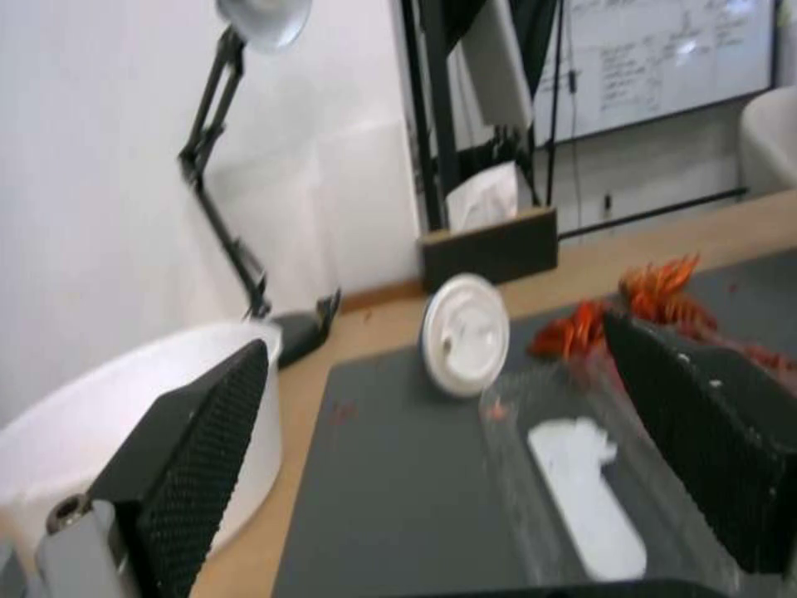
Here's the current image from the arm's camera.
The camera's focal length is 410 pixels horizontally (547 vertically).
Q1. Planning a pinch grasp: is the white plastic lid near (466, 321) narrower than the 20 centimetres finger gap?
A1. Yes.

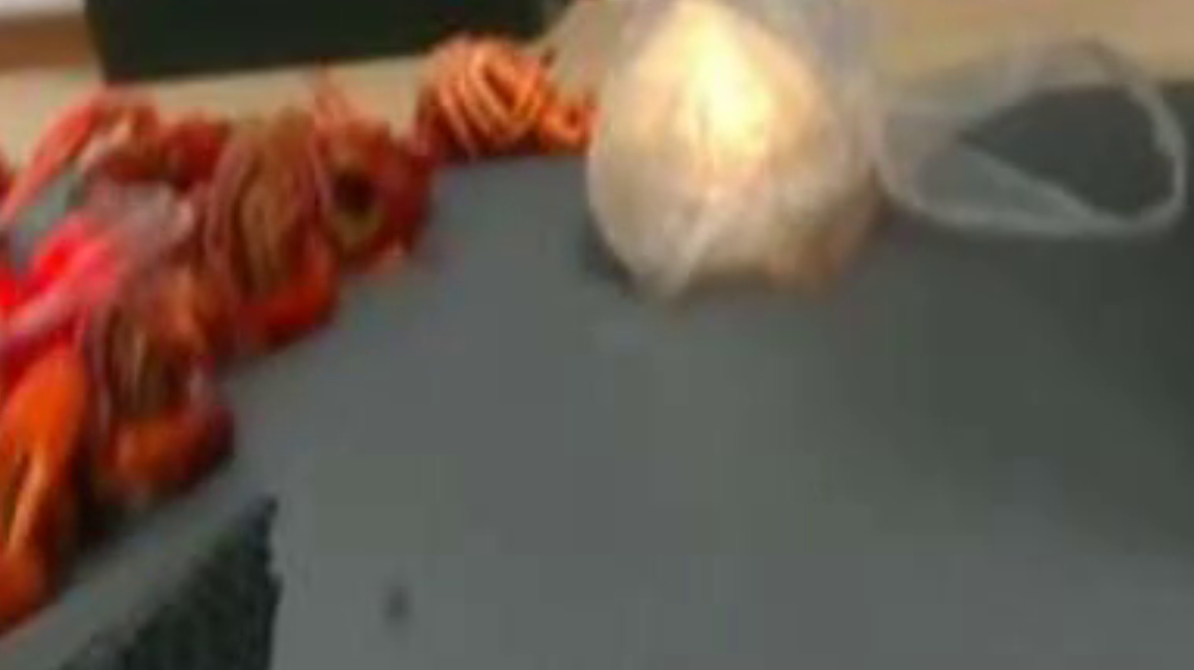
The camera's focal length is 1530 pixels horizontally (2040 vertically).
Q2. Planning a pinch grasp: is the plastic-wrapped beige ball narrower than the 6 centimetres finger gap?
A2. No.

